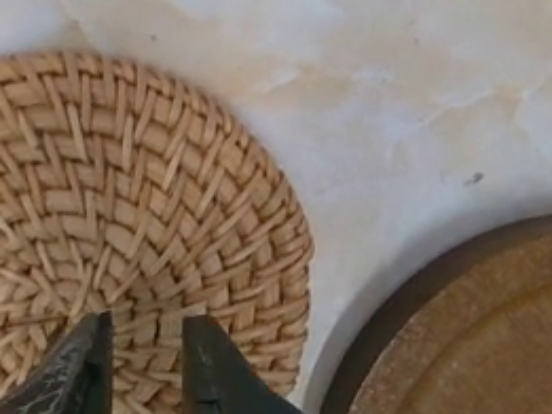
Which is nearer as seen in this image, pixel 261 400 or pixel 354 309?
pixel 261 400

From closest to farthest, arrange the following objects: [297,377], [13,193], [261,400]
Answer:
[261,400] < [13,193] < [297,377]

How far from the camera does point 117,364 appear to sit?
0.156 meters

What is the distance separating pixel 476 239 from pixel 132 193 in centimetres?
7.0

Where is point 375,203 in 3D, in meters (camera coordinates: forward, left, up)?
(0.169, -0.019, 0.001)

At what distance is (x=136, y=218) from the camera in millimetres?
153

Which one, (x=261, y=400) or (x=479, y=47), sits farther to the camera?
(x=479, y=47)

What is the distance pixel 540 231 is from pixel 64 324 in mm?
93

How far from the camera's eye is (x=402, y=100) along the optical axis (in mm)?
167

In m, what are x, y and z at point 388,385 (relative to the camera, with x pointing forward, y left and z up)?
(0.163, -0.021, -0.034)

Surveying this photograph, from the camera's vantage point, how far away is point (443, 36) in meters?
0.166

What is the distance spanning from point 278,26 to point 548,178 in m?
0.064

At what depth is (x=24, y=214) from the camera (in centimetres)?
14.8

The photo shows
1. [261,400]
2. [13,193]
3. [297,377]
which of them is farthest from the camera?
[297,377]

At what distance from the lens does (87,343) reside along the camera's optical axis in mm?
123

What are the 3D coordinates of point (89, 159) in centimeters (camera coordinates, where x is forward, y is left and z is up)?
(15.0, 3.4, 0.9)

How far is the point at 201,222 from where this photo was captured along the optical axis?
0.512ft

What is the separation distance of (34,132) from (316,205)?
5.6 cm

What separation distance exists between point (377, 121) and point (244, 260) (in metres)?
0.038

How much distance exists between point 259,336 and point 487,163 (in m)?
0.058

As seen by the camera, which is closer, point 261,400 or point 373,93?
point 261,400

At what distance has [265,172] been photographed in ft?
0.518

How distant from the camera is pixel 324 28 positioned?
16.1 cm
